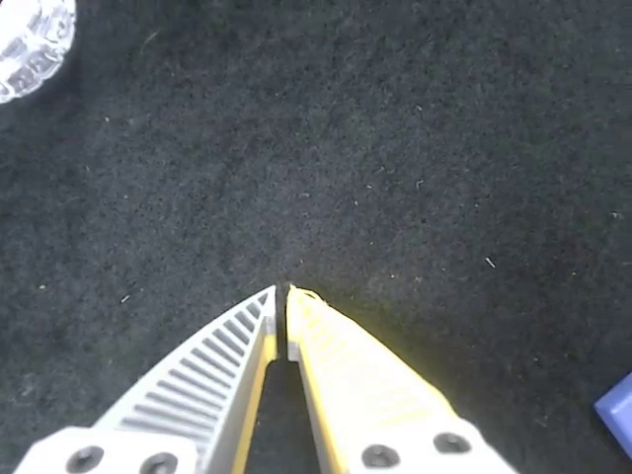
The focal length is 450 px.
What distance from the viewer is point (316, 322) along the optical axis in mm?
114

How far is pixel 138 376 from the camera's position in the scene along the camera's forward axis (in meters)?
0.133

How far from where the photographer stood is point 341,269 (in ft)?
0.456

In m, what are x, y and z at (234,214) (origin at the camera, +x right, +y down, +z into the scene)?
(-0.022, -0.005, 0.140)

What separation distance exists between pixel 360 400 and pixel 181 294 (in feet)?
0.228

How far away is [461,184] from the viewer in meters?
0.144

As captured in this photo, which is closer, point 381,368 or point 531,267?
point 381,368

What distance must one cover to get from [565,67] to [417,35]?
51 mm

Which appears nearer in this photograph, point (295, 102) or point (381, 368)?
point (381, 368)

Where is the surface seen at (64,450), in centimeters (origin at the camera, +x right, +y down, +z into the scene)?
(-3.8, 3.5, 7.2)

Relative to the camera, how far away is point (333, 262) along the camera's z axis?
13.9 centimetres

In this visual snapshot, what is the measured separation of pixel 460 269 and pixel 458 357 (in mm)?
27

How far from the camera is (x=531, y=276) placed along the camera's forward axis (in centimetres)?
14.1

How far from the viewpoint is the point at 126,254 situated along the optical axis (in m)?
0.137

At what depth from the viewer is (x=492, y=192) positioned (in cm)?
14.4

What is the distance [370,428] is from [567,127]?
122mm

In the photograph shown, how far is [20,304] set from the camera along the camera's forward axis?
0.134 m

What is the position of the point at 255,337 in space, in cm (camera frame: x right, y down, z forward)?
(-1.2, 2.5, 10.8)

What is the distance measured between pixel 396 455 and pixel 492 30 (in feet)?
0.456

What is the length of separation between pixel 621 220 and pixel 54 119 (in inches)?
7.23
